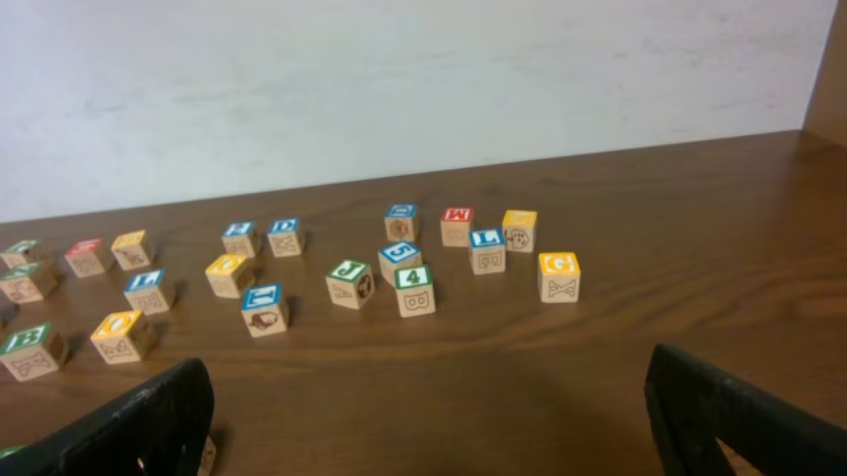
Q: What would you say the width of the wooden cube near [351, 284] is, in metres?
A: 0.041 m
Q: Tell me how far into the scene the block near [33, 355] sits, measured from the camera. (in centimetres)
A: 33.9 cm
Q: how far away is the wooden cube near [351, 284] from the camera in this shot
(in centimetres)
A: 36.4 cm
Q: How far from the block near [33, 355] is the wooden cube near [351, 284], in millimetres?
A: 257 mm
